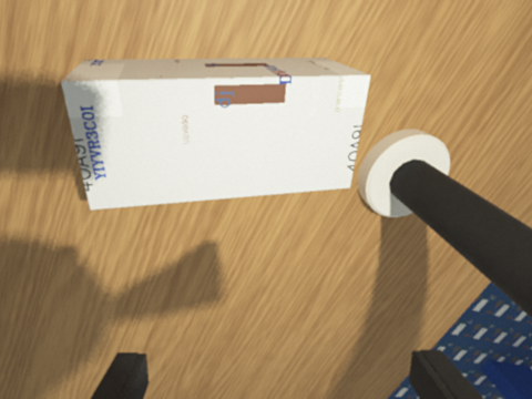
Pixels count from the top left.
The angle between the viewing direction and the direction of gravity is 33°.
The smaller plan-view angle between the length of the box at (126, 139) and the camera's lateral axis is 3°.
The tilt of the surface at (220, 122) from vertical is 90°.
